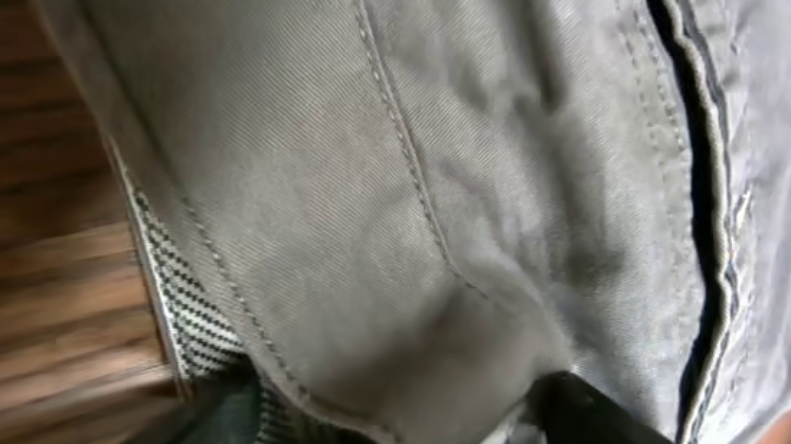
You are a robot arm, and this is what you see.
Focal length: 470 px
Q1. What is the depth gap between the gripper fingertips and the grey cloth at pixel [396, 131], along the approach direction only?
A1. I'd say 2.0 centimeters.

